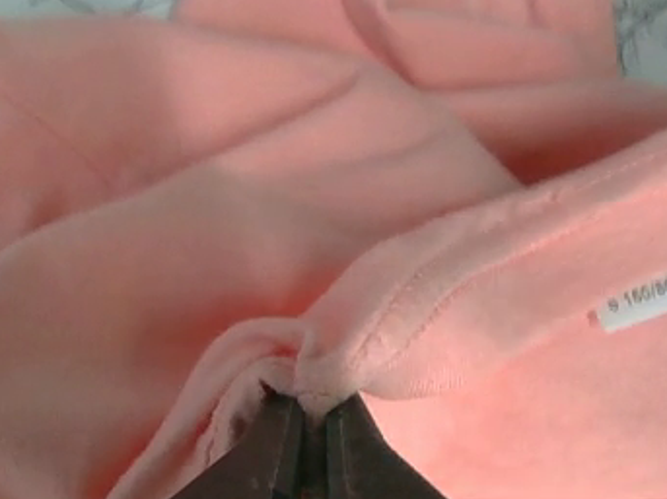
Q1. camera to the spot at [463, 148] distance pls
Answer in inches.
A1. 8.1 inches.

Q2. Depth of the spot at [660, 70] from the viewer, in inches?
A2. 10.3 inches.

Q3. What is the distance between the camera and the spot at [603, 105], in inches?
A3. 8.9 inches.

